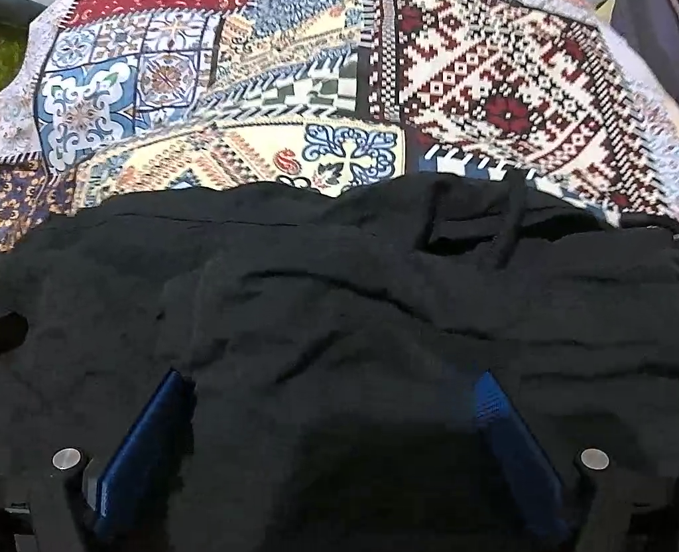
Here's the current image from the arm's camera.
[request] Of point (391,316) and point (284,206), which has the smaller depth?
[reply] Point (391,316)
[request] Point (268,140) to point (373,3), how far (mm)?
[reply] Approximately 200 millimetres
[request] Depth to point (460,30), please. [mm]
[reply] Approximately 273 millimetres
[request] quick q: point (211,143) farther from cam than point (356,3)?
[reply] No
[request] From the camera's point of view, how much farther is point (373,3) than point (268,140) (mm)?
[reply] Approximately 86 millimetres
